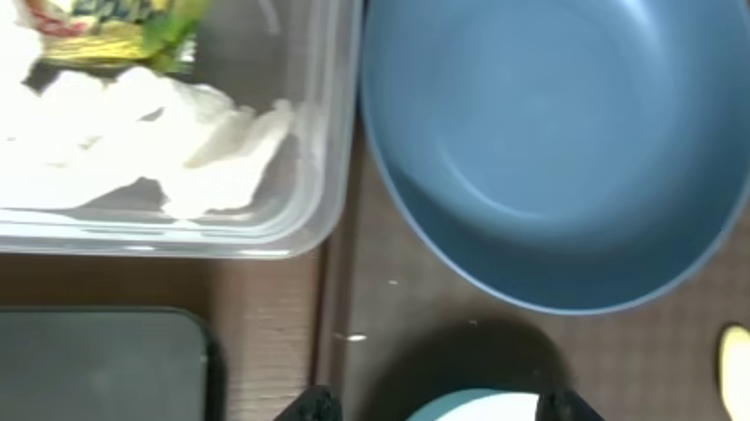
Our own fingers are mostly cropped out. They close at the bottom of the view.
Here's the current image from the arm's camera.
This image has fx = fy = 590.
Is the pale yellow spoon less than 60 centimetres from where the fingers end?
yes
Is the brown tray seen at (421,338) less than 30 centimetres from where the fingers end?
yes
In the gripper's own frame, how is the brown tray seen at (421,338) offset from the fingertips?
left by 0.7 centimetres, down by 10.9 centimetres, forward by 15.9 centimetres
